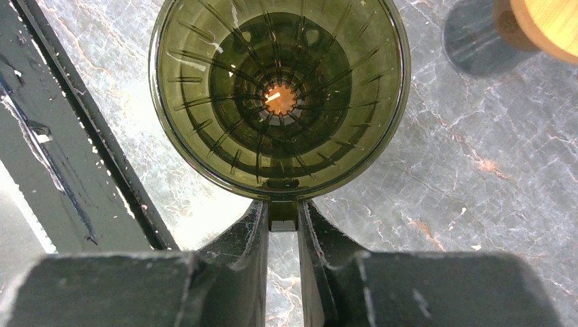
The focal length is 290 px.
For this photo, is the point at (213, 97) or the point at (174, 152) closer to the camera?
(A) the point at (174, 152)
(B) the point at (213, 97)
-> (B) the point at (213, 97)
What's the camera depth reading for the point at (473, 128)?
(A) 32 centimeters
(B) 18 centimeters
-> (A) 32 centimeters
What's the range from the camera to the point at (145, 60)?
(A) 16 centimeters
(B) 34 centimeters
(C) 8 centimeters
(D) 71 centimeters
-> (B) 34 centimeters
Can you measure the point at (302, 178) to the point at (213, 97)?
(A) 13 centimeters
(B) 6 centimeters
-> (B) 6 centimeters
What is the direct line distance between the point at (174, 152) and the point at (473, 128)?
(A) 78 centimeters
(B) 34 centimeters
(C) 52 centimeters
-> (B) 34 centimeters
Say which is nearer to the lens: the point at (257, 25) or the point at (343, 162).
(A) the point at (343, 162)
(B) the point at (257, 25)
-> (A) the point at (343, 162)
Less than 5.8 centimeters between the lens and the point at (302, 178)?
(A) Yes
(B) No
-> (B) No
